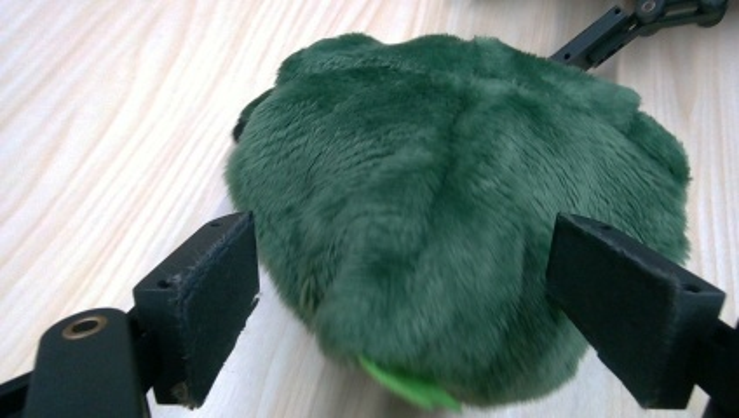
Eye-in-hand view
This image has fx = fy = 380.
Operator: For this image, determine the depth of the point at (495, 35). (in cm) Leave out the unit.
Robot: 22.7
Operator: Q: distance between the point at (215, 133) and the point at (480, 223), in cm? Leave out the unit.
Robot: 14.1
Operator: how far the point at (495, 35) from the point at (692, 223)
(in cm) Leave out the unit.
Robot: 14.4
Operator: Checking: how far is the point at (480, 223) from my camera right now, in cm? Leave out the unit.
Robot: 11.2
